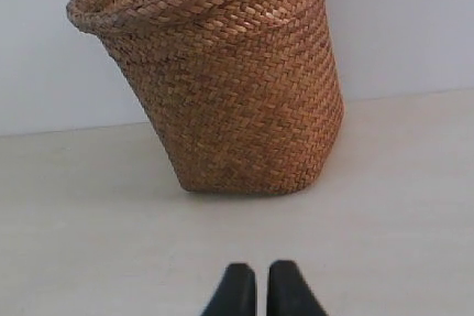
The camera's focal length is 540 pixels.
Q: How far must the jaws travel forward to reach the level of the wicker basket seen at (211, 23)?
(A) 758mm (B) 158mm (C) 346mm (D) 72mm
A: C
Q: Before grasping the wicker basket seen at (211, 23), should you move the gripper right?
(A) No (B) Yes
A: A
